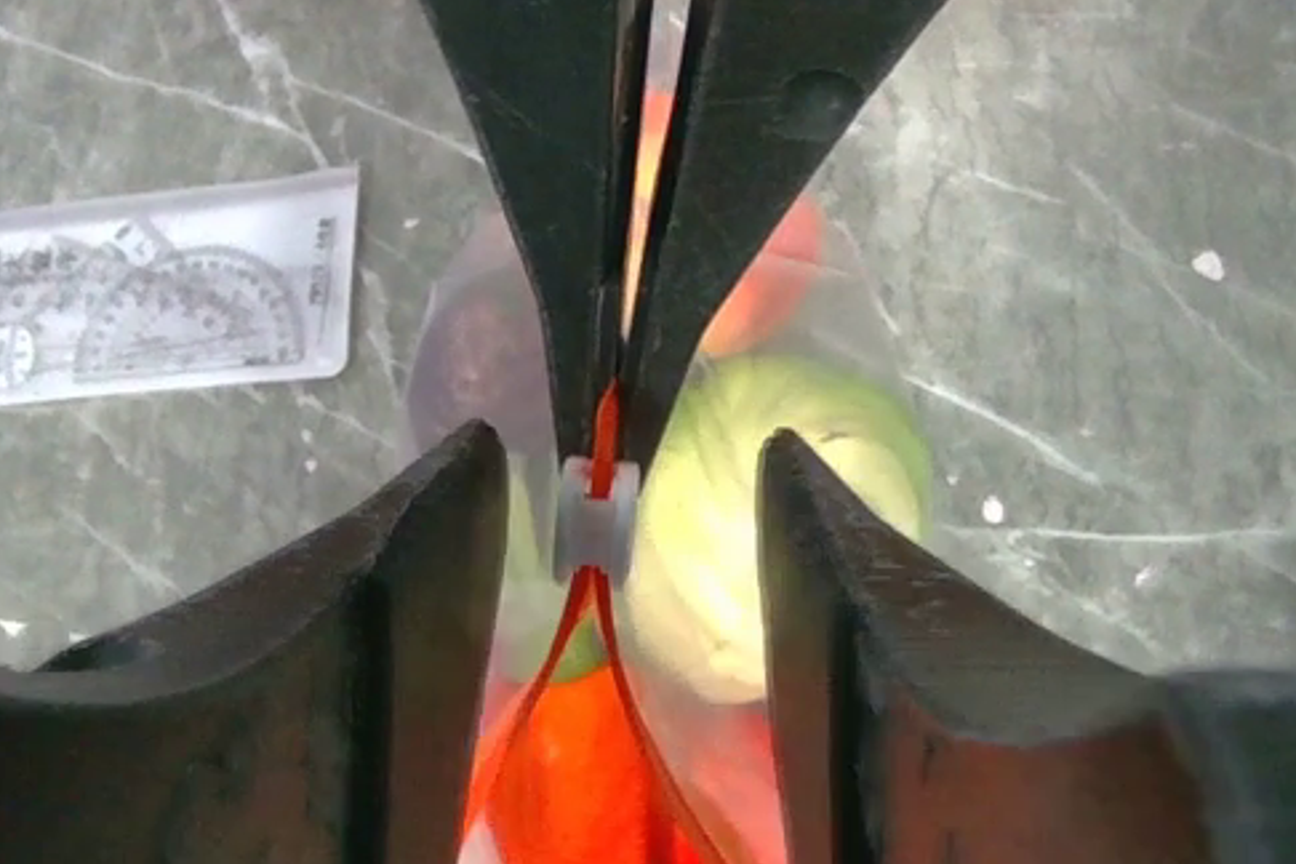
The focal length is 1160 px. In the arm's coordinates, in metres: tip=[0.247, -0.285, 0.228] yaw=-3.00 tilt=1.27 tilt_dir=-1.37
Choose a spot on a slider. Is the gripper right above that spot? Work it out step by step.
Slider: pixel (606, 518)
Going straight down, the gripper lands at: (627, 451)
Gap right in the image ≈ 0.000 m
Gap up in the image ≈ -0.010 m
Image right, in the arm's axes = (cos(yaw), sin(yaw)) = (cos(-3.00), sin(-3.00)) = (-0.990, -0.141)
Image up, in the arm's axes = (-sin(yaw), cos(yaw)) = (0.141, -0.990)
Move = gap right × image right + gap up × image up = 0.000 × (-0.990, -0.141) + (-0.010) × (0.141, -0.990) = (-0.001, 0.010) m
Target = tip + move = (0.247, -0.285) + (-0.001, 0.010) = (0.246, -0.275) m
Length of the move = √((-0.001)² + 0.010²) = 0.010 m
Lined up (within 0.02 m)? 0.010 < 0.02, so yes
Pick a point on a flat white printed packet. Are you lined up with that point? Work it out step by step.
Flat white printed packet: pixel (121, 292)
Going straight down, the gripper lands at: (627, 451)
Gap right in the image ≈ -0.246 m
Gap up in the image ≈ 0.124 m
Image right, in the arm's axes = (cos(yaw), sin(yaw)) = (cos(-3.00), sin(-3.00)) = (-0.990, -0.141)
Image up, in the arm's axes = (-sin(yaw), cos(yaw)) = (0.141, -0.990)
Move = gap right × image right + gap up × image up = -0.246 × (-0.990, -0.141) + 0.124 × (0.141, -0.990) = (0.261, -0.088) m
Target = tip + move = (0.247, -0.285) + (0.261, -0.088) = (0.508, -0.373) m
Length of the move = √(0.261² + (-0.088)²) = 0.275 m
Lined up (within 0.02 m)? 0.275 ≥ 0.02, so no
